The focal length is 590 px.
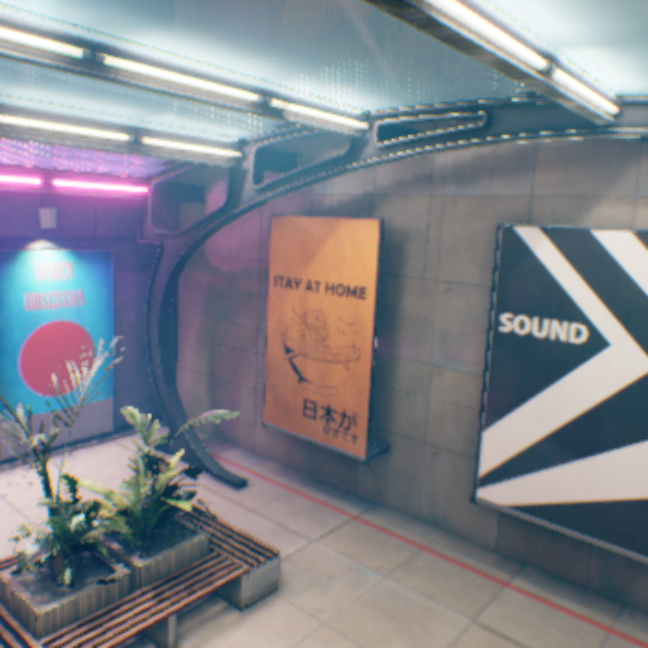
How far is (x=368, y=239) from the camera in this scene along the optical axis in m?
10.3

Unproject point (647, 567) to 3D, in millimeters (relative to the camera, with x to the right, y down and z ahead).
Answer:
(4733, 3560, 8772)

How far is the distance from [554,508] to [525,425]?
1.24 m

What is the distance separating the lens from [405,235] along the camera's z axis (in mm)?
10792

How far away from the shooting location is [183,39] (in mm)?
14172

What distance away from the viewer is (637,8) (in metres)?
8.06

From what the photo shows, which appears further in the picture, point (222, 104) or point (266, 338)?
point (266, 338)

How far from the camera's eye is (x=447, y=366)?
10.5 meters

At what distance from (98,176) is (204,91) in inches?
241

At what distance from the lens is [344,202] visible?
11.6m

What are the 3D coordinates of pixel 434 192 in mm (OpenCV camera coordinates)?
(1940, -2308, 10320)

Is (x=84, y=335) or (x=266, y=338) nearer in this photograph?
(x=266, y=338)

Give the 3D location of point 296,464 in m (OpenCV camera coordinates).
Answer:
(-0.62, 3.10, 13.19)

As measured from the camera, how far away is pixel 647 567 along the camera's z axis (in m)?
8.77

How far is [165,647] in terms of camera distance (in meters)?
7.53

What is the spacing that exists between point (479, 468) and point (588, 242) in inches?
150

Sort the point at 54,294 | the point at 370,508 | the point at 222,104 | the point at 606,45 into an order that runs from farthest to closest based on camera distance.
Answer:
the point at 54,294 → the point at 370,508 → the point at 606,45 → the point at 222,104

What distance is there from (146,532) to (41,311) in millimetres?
6328

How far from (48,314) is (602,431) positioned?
1081cm

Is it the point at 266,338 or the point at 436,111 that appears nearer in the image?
the point at 436,111

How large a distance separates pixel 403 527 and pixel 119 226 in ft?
29.8

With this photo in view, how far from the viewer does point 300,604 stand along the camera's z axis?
859cm

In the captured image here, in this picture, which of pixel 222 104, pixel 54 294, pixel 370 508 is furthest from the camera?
pixel 54 294
